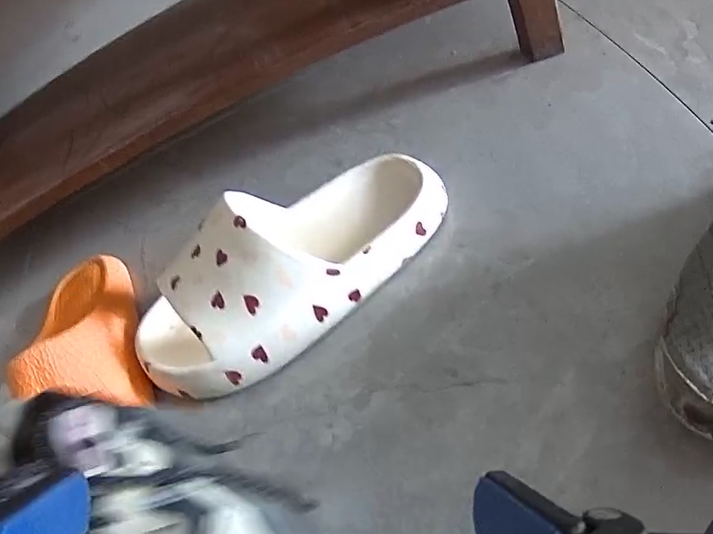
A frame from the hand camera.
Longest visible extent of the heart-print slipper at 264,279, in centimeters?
My estimate is 24.0cm.
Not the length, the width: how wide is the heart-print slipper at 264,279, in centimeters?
I'd say 11.1cm.
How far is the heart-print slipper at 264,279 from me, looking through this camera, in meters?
0.373m.
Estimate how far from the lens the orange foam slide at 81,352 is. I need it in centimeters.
42.2cm, roughly.
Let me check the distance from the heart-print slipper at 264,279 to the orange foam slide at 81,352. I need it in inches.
Close to 6.0in.
